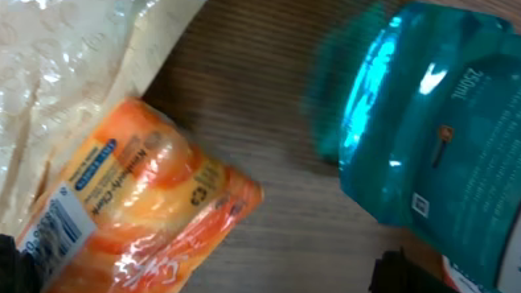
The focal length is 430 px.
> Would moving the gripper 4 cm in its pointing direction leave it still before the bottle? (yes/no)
No
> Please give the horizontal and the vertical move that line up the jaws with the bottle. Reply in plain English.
Move 7.2 cm right and 2.3 cm up to align with the bottle.
